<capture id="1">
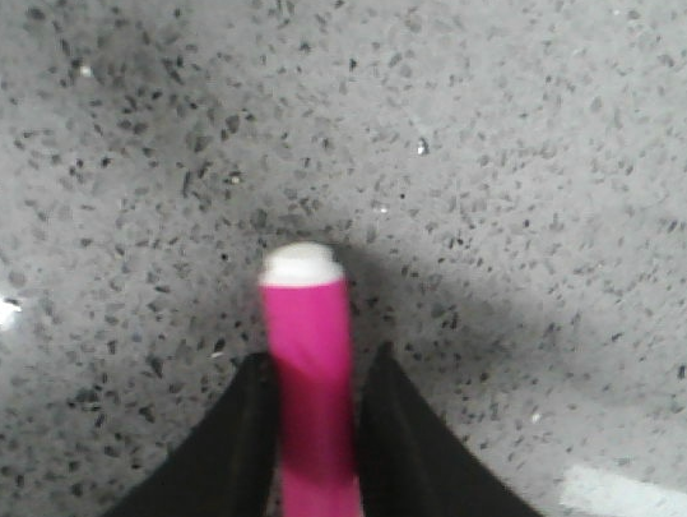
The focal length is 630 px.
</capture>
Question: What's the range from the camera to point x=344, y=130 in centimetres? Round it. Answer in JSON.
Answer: {"answer_cm": 11}

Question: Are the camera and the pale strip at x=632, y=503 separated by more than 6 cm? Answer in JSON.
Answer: {"answer": true}

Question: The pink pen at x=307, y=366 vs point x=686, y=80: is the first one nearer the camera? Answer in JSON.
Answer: {"answer": true}

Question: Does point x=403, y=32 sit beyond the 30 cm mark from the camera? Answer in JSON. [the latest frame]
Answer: {"answer": false}

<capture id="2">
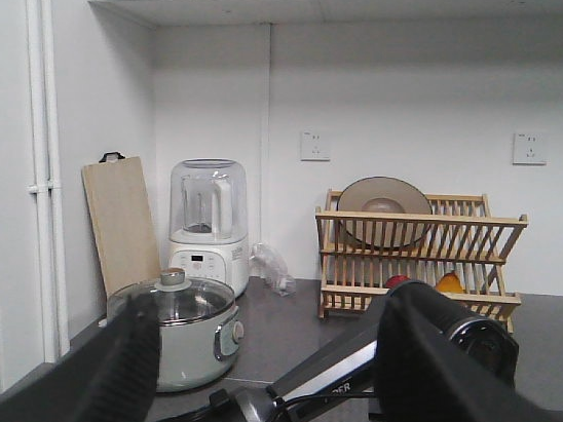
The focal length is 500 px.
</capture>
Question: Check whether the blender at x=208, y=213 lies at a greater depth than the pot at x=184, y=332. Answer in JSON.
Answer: {"answer": true}

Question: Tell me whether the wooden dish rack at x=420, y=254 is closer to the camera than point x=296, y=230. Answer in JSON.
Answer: {"answer": true}

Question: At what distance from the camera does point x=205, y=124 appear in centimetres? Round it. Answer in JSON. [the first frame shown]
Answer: {"answer_cm": 10}

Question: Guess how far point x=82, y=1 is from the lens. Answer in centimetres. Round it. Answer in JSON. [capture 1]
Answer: {"answer_cm": 9}

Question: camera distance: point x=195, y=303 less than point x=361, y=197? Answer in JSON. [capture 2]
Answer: {"answer": true}

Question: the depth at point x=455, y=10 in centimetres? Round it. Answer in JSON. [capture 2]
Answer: {"answer_cm": 121}

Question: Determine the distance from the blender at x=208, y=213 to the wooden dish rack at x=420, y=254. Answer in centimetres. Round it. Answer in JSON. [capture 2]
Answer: {"answer_cm": 54}

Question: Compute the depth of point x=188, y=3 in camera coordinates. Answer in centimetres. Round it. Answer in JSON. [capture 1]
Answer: {"answer_cm": 10}

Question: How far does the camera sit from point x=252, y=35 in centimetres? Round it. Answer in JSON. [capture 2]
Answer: {"answer_cm": 140}

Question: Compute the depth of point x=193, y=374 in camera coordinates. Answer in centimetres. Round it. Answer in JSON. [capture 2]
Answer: {"answer_cm": 88}

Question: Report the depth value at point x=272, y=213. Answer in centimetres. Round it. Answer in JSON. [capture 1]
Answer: {"answer_cm": 11}

